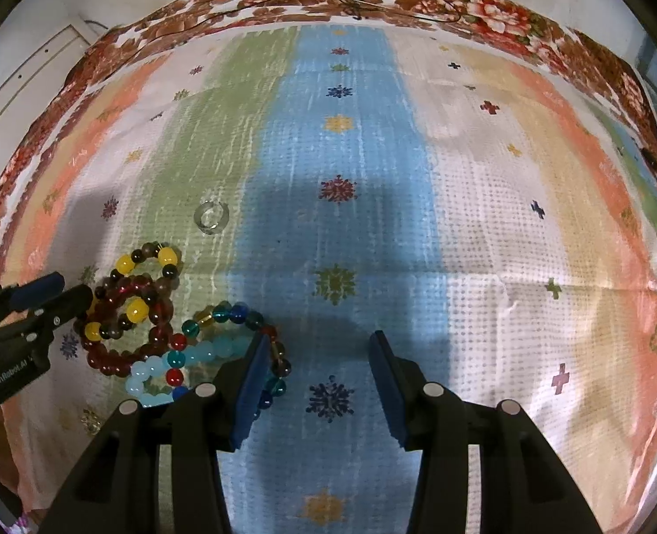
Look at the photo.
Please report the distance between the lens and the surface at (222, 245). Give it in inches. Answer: 5.9in
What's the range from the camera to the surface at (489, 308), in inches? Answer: 5.0in
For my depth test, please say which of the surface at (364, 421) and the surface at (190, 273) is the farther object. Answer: The surface at (190, 273)
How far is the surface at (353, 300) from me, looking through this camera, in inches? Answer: 5.2in
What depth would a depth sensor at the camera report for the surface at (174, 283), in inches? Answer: 5.5in
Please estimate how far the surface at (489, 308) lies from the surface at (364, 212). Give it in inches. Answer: 3.5in
